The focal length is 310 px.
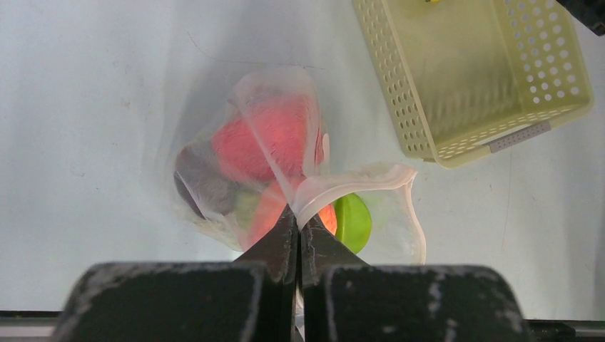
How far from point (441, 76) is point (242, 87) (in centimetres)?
26.0

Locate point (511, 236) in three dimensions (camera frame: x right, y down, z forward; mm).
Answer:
(293, 93, 432)

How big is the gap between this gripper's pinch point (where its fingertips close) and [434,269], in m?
0.116

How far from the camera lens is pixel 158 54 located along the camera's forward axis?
1.147 ft

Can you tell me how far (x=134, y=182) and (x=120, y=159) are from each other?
0.101ft

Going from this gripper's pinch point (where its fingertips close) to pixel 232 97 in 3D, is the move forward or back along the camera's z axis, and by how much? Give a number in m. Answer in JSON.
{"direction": "forward", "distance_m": 0.203}

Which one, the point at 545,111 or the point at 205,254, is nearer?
the point at 205,254

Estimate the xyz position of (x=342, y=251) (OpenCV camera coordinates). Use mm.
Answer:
(11, 23, 88)

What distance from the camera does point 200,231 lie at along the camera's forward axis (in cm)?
36.0

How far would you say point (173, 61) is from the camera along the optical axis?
35.3cm

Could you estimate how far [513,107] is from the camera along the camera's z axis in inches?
16.65

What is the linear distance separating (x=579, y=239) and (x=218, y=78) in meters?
0.559

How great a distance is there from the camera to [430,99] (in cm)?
40.3

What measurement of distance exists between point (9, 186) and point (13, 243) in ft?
0.204

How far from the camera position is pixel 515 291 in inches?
17.16

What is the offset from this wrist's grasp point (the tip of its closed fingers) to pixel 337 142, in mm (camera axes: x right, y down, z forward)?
(42, -55, 237)

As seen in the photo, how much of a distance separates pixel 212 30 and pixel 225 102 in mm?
86

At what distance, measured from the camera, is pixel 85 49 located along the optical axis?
337 mm

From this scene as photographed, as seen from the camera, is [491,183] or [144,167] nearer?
[144,167]

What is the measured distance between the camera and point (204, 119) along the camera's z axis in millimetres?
360

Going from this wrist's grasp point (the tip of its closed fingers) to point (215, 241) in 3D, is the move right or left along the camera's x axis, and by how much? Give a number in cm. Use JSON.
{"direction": "left", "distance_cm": 10.5}

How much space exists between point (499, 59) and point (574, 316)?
39.6 centimetres

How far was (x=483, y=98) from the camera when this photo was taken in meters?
0.416

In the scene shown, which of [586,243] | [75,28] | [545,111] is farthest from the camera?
[586,243]

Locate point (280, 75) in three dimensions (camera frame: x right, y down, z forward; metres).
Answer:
(-0.029, -0.114, 0.366)

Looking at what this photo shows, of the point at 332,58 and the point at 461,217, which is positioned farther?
the point at 461,217

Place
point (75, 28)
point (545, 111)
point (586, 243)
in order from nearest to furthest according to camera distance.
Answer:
point (75, 28), point (545, 111), point (586, 243)
